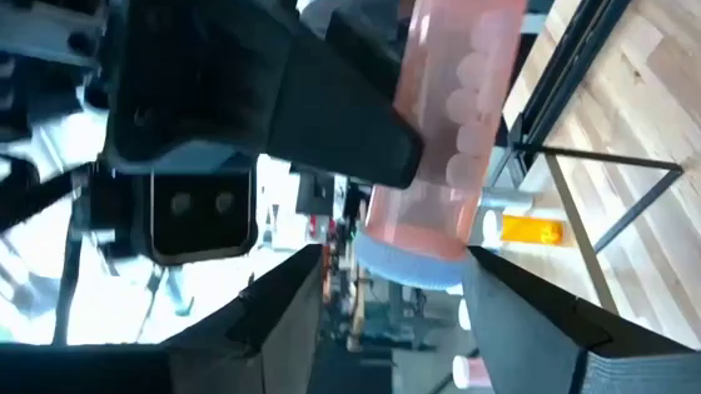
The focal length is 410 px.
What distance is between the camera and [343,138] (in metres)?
0.09

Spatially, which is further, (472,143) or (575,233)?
(575,233)

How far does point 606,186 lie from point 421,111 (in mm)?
524

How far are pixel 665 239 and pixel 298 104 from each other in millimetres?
473

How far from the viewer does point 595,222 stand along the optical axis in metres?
0.53

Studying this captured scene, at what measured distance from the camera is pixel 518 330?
76mm

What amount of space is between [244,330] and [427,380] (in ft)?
14.38

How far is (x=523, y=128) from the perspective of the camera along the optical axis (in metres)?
0.73

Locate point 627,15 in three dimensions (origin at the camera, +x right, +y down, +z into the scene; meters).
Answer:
(0.358, -0.235, 0.506)

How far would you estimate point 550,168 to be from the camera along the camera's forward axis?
0.38m

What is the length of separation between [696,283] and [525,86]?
491mm

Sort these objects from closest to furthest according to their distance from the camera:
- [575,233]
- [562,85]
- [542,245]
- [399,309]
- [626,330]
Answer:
[626,330]
[575,233]
[542,245]
[562,85]
[399,309]

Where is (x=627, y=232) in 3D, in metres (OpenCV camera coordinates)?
(0.328, 0.041, 0.466)

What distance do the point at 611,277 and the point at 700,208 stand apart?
5.62 inches

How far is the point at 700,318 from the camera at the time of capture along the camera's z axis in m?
0.36

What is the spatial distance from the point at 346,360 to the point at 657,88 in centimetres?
496.7

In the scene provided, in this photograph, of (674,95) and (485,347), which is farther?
(674,95)

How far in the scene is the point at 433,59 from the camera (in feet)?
0.30

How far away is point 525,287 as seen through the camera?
0.259ft

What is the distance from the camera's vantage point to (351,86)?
9.2cm

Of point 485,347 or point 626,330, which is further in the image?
point 485,347

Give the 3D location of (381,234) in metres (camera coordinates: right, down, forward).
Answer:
(0.008, 0.009, 0.103)

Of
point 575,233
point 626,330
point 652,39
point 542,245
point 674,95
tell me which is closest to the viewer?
point 626,330
